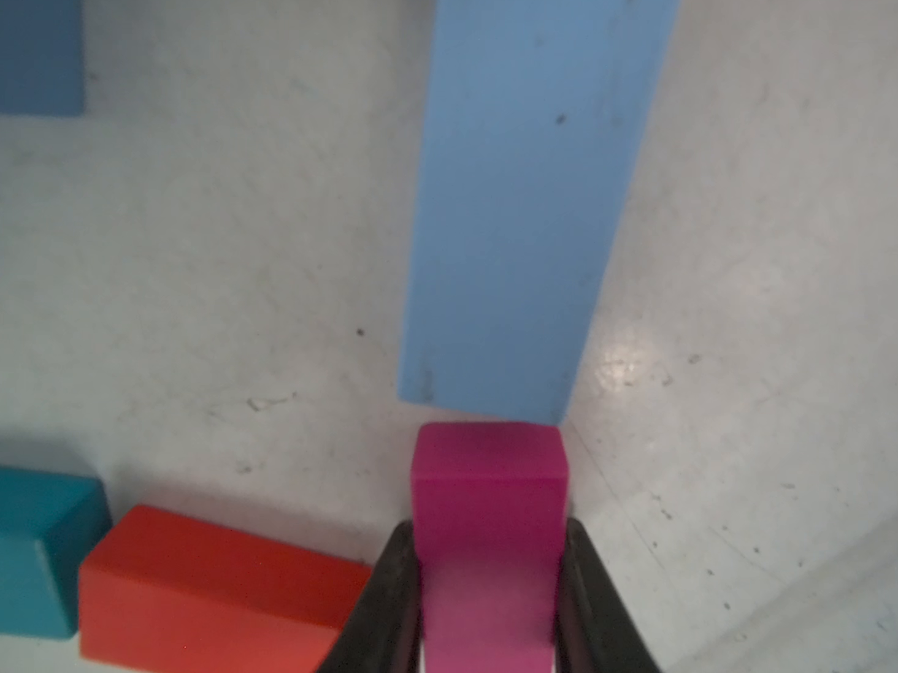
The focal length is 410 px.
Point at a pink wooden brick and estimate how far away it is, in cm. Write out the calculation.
Location: (490, 474)
Edges: (416, 550), (562, 550)
Size in pixels = 562 - 416 = 146 px
Physical size ~ 2.6 cm
Depth = focal length * physical size / size in pixels = 410 * 2.6 / 146 = 7.3 cm
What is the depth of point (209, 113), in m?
0.066
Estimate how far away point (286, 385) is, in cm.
8.3
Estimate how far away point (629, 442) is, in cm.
8.9
